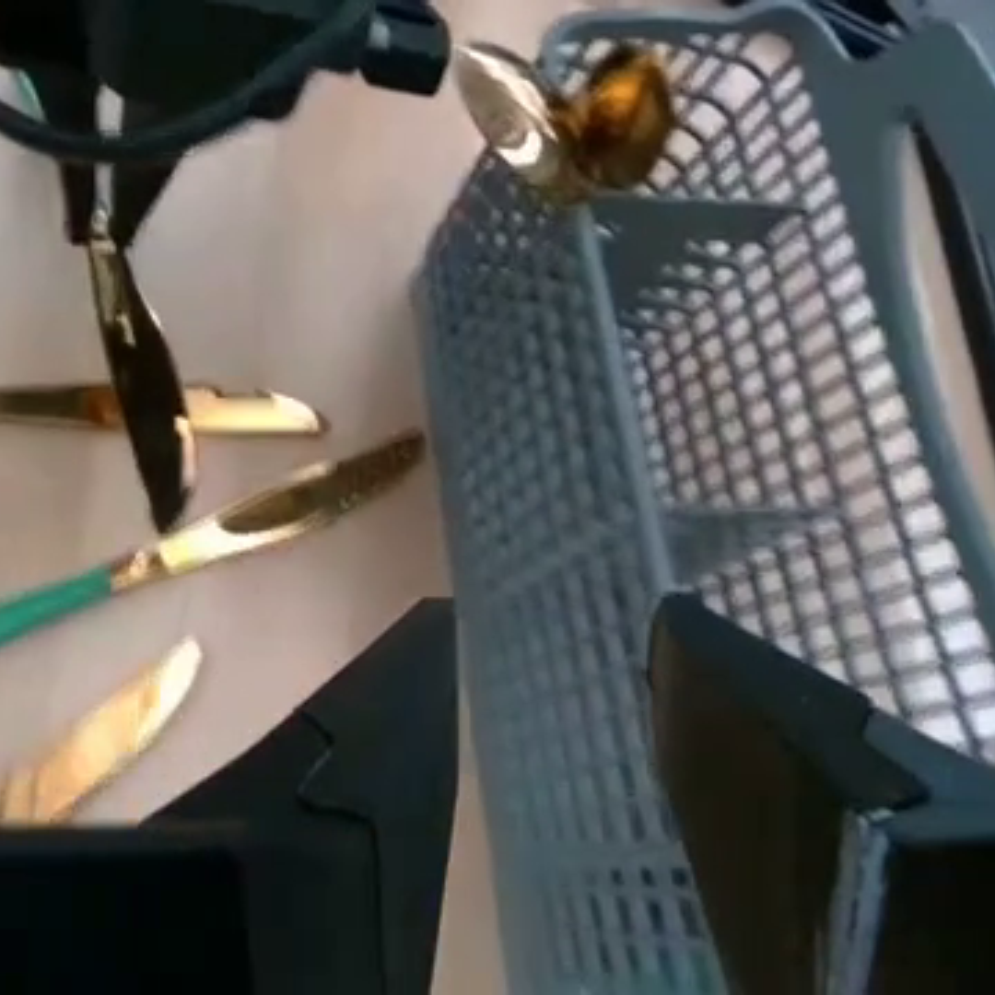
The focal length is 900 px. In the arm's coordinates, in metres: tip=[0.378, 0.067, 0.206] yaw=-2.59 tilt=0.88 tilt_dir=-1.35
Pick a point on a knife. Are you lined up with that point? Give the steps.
Knife: pixel (150, 388)
Going straight down, the gripper lands at: (252, 822)
Gap right in the picture ~ -0.054 m
Gap up in the picture ~ 0.125 m
Picture right, in the arm's axes = (cos(yaw), sin(yaw)) = (cos(-2.59), sin(-2.59)) = (-0.852, -0.524)
Picture up, in the arm's axes = (-sin(yaw), cos(yaw)) = (0.524, -0.852)
Move = gap right * picture right + gap up * picture up = -0.054 * (-0.852, -0.524) + 0.125 * (0.524, -0.852) = (0.112, -0.078) m
Target = tip + move = (0.378, 0.067) + (0.112, -0.078) = (0.490, -0.011) m
Distance to move = sqrt(0.112**2 + (-0.078)**2) = 0.136 m
Lined up (within 0.02 m)? 0.136 >= 0.02, so no
